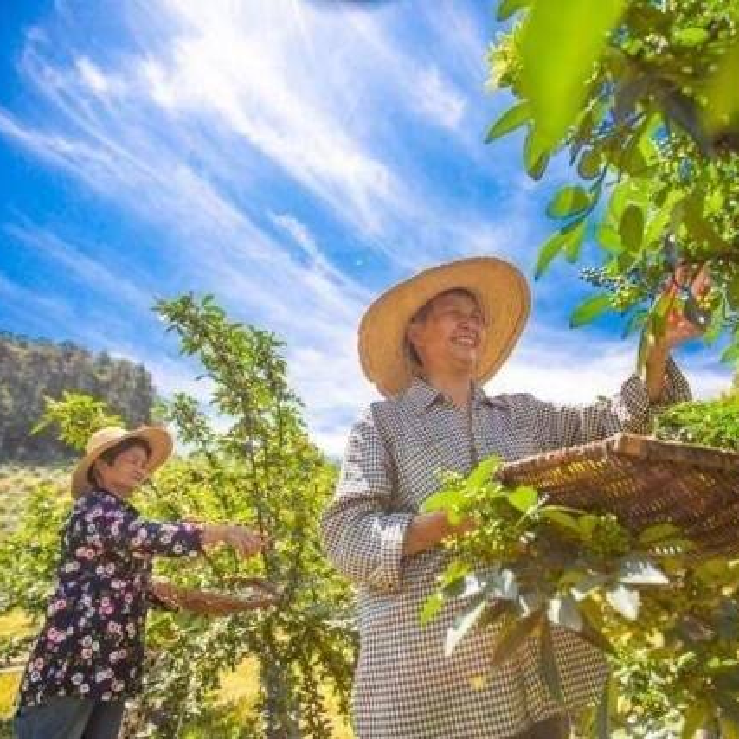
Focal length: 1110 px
The span of the wide-brim straw hat located at (423, 289) from edge to edge is 31 cm.
Based on the photo, the length of the wide-brim straw hat located at (423, 289) is estimated at 44 cm.
